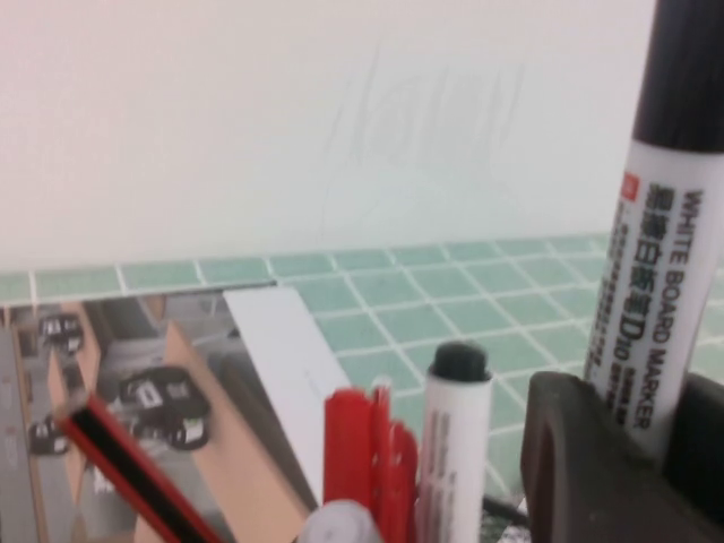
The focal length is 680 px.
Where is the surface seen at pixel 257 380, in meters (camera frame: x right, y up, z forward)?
(-0.050, -0.053, 0.356)

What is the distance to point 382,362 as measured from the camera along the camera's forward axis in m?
0.40

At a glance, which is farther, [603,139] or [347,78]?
[603,139]

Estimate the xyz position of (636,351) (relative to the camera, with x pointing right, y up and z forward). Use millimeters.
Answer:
(43, -11, 104)

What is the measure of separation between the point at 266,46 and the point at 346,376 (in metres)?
0.19

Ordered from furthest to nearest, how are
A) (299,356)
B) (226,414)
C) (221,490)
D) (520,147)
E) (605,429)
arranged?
(520,147), (299,356), (226,414), (221,490), (605,429)

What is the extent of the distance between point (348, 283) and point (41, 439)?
22.4 centimetres

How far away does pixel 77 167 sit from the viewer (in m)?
0.39

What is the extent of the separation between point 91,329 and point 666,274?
0.33m

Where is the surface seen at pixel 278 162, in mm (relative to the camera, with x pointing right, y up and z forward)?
(-49, 75, 441)

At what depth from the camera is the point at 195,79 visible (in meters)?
0.39

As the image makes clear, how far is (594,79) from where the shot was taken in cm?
51.2

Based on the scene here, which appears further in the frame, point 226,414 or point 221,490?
point 226,414

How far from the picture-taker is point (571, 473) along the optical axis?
80 millimetres

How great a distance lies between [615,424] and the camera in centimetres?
9.3

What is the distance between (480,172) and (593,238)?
0.16m

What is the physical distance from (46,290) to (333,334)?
0.541ft

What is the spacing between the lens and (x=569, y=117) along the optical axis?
524 millimetres

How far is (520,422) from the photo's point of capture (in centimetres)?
37.3

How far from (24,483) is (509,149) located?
1.280 ft

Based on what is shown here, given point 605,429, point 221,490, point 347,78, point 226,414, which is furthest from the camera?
point 347,78

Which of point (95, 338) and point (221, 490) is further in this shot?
point (95, 338)

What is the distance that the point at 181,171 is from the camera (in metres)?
0.41
